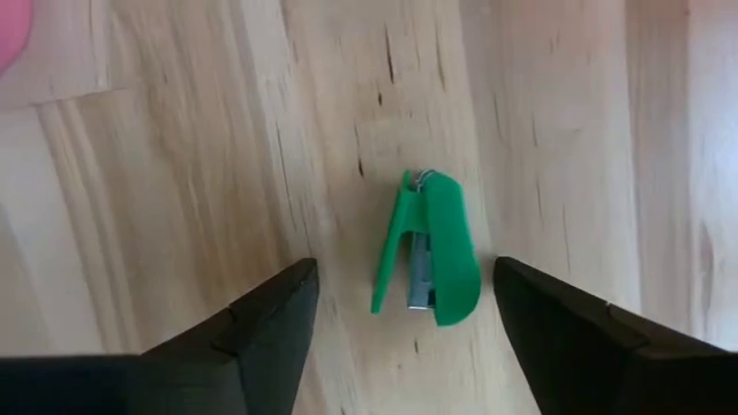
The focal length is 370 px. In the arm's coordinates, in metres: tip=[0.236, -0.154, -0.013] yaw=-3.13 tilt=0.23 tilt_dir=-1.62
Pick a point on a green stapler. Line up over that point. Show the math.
Green stapler: pixel (430, 247)
Going straight down, the gripper lands at: (412, 271)
Gap right in the picture: about 0.004 m
Gap up in the picture: about 0.009 m
Picture right, in the arm's axes = (cos(yaw), sin(yaw)) = (cos(-3.13), sin(-3.13)) = (-1.000, -0.012)
Picture up, in the arm's axes = (-sin(yaw), cos(yaw)) = (0.012, -1.000)
Move = gap right * picture right + gap up * picture up = 0.004 * (-1.000, -0.012) + 0.009 * (0.012, -1.000) = (-0.004, -0.009) m
Target = tip + move = (0.236, -0.154) + (-0.004, -0.009) = (0.232, -0.163) m
Distance to move = sqrt((-0.004)^2 + (-0.009)^2) = 0.010 m
Lined up to begin with (within 0.02 m)? 0.010 < 0.02, so yes
